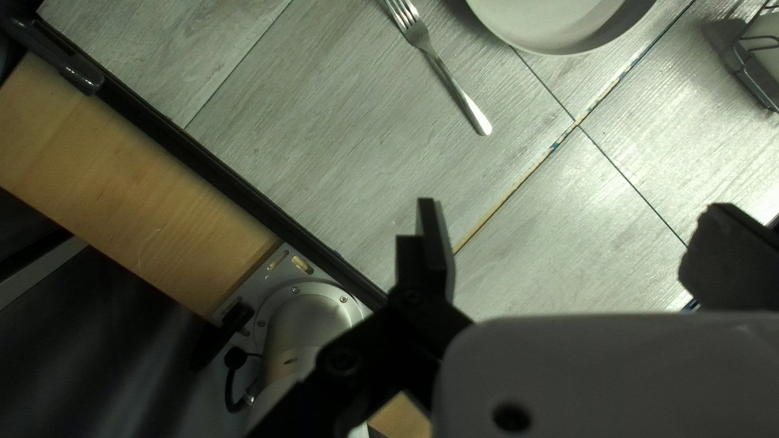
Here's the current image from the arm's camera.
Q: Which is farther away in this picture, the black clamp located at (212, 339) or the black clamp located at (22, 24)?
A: the black clamp located at (212, 339)
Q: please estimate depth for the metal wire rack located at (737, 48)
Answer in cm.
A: 48.5 centimetres
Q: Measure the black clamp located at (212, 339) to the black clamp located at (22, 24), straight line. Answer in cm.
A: 34.2 centimetres
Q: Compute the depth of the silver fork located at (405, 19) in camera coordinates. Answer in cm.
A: 43.7 centimetres
